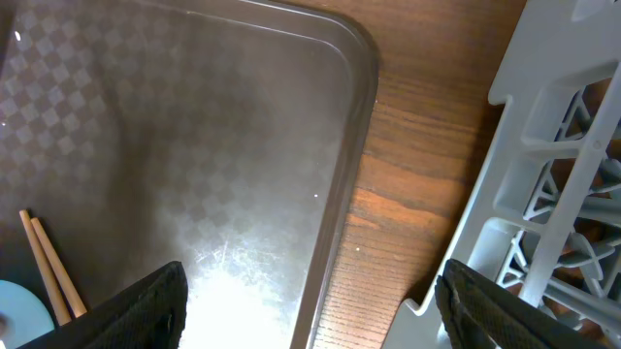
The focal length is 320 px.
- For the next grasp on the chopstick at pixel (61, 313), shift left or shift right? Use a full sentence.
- From the hand's current position, the chopstick at pixel (61, 313) is to the left.
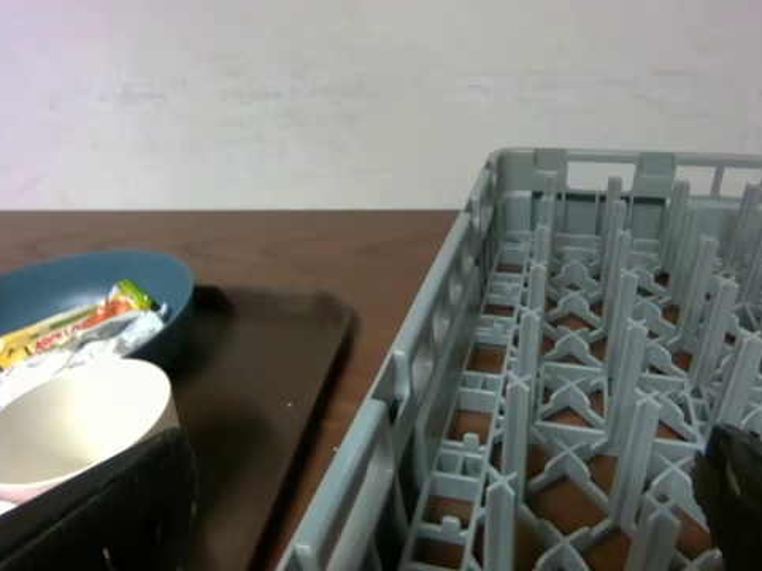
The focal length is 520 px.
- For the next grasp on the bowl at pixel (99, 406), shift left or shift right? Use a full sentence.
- From the hand's current position, the bowl at pixel (99, 406) is to the left.
